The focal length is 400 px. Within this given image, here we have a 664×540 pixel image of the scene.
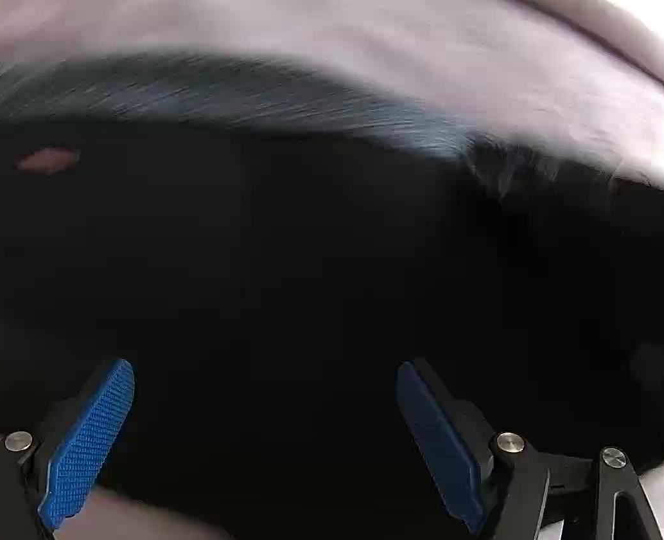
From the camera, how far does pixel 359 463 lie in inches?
5.44

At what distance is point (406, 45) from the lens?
0.22m

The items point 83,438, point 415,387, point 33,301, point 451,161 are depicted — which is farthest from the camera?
point 451,161

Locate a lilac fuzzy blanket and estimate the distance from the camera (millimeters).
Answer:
(261, 8), 208 millimeters

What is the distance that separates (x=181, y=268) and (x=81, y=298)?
0.157 feet

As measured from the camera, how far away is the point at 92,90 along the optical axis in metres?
0.15

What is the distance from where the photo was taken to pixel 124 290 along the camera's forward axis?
0.483 feet

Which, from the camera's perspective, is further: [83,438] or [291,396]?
[291,396]

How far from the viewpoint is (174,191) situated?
0.509 ft

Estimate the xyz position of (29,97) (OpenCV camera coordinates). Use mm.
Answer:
(-151, -90, 145)

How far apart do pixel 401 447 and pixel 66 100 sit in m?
0.22

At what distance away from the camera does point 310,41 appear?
0.21 m

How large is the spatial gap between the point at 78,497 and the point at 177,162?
136 mm

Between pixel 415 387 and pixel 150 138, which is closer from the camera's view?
pixel 415 387

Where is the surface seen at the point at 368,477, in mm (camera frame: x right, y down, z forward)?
(17, 79, 137)

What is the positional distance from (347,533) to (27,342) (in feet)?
0.52

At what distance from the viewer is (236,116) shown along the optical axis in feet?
0.53

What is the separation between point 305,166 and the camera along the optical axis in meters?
0.16

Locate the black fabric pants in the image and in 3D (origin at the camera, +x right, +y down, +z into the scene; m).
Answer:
(261, 297), at (-0.026, 0.011, 0.148)
